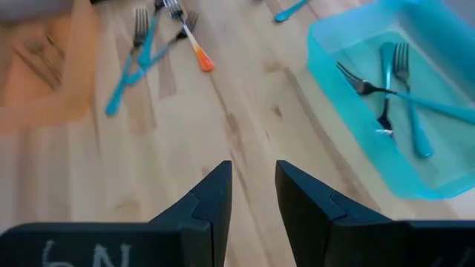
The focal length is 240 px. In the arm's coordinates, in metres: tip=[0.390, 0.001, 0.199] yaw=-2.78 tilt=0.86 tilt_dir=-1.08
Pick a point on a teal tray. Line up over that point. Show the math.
Teal tray: pixel (426, 23)
Spot straight below the gripper: (267, 227)
Gap right in the image ≈ 0.248 m
Gap up in the image ≈ 0.273 m
Image right, in the arm's axes = (cos(yaw), sin(yaw)) = (cos(-2.78), sin(-2.78)) = (-0.935, -0.354)
Image up, in the arm's axes = (-sin(yaw), cos(yaw)) = (0.354, -0.935)
Move = gap right · image right + gap up · image up = 0.248 · (-0.935, -0.354) + 0.273 · (0.354, -0.935) = (-0.135, -0.343) m
New position = tip + move = (0.390, 0.001) + (-0.135, -0.343) = (0.255, -0.342) m
Distance to move = √((-0.135)² + (-0.343)²) = 0.369 m
Lined up before the move (within 0.02 m)? 0.369 ≥ 0.02, so no
